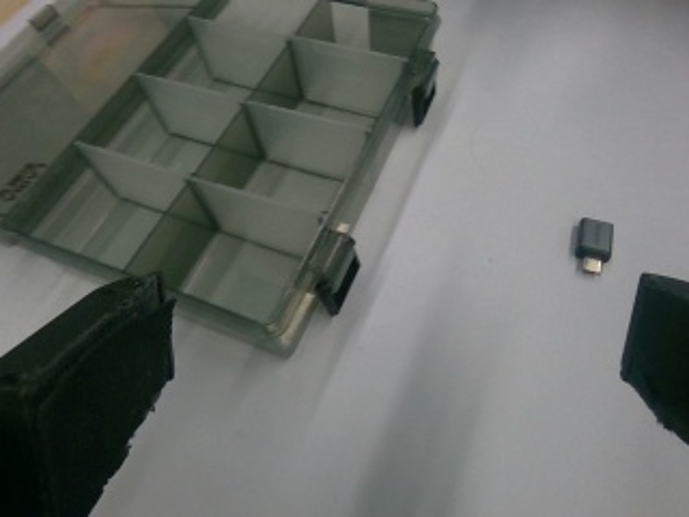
### How long is the adapter @ (595, 240), measured along its longest visible side? Answer in millimetres. Answer in a sentence.
I make the adapter @ (595, 240) about 25 millimeters.

### Jaw opening for the adapter @ (595, 240)? Answer in millimetres. Tell me briefly.
17 millimeters or so.

### What's the depth to the box @ (255, 216)? Answer in millimetres. Tell me briefly.
Depth: 204 millimeters.

